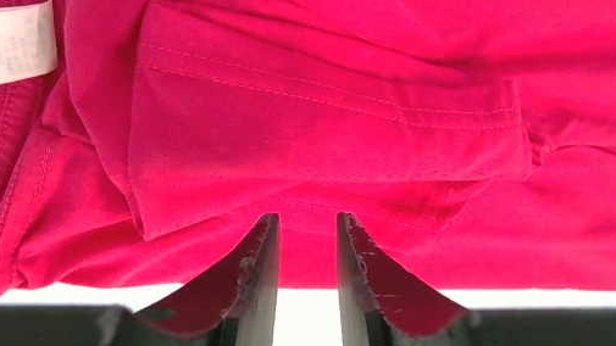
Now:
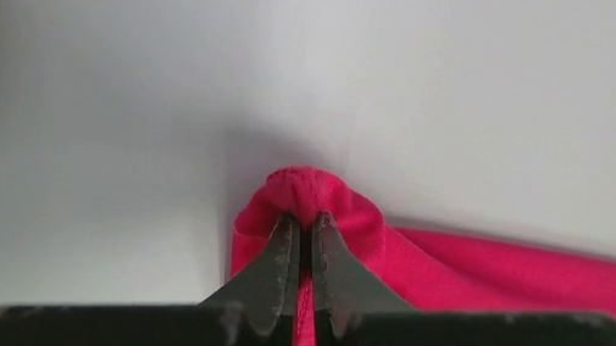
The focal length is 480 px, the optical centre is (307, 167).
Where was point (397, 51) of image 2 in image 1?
out of view
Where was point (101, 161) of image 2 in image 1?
out of view
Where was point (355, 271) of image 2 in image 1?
on the gripper
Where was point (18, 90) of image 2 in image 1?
out of view
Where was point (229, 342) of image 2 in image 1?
on the gripper
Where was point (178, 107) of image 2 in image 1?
out of view
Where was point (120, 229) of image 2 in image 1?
out of view
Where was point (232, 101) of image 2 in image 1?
out of view
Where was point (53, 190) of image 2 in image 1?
out of view
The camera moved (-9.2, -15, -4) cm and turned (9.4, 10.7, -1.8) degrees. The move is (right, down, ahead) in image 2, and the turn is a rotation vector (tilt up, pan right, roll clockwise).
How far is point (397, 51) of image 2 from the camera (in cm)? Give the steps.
In image 1: out of view, so can't triangulate
Depth by eye ≈ 16.7 cm
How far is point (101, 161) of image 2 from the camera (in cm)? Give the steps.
In image 1: out of view, so can't triangulate
Depth by eye ≈ 13.7 cm
